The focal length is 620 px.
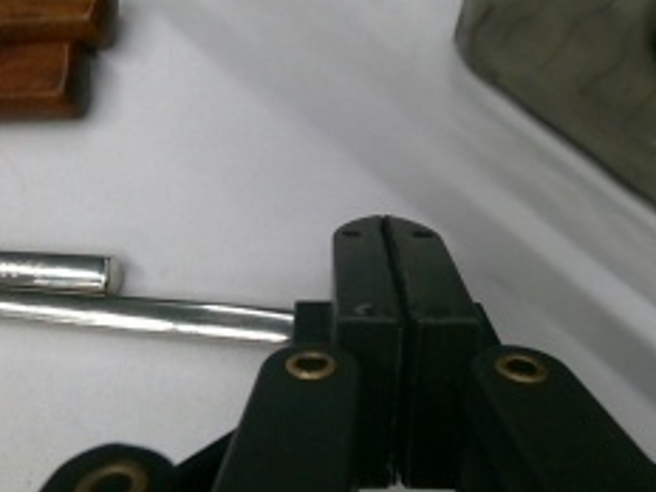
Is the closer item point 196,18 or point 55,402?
point 55,402

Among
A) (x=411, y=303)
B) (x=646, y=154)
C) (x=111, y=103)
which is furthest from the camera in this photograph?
(x=111, y=103)

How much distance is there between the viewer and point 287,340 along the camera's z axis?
0.111 m

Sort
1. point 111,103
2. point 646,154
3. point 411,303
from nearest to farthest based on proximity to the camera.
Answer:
point 411,303 < point 646,154 < point 111,103

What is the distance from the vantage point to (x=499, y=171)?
122mm

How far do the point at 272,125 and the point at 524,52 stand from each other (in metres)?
0.051

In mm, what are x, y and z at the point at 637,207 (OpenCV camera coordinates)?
(60, -7, 119)

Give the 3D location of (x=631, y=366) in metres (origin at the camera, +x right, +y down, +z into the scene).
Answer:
(0.053, 0.021, 0.109)

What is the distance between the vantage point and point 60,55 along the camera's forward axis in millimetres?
124

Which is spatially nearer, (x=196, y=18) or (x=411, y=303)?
(x=411, y=303)

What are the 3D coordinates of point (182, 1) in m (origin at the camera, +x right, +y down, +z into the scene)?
(-0.034, -0.057, 0.140)

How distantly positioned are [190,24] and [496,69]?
6.8 cm

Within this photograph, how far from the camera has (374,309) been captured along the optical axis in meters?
0.074

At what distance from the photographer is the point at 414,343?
0.236ft

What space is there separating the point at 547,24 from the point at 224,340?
79 millimetres

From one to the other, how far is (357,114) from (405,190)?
0.020 m

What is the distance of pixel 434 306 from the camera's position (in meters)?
0.074

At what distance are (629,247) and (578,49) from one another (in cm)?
3.9

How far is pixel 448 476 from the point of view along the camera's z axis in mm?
76

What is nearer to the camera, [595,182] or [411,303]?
[411,303]

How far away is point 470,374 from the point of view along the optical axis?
68mm

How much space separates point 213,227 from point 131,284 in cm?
1.9

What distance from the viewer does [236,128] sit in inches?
5.03
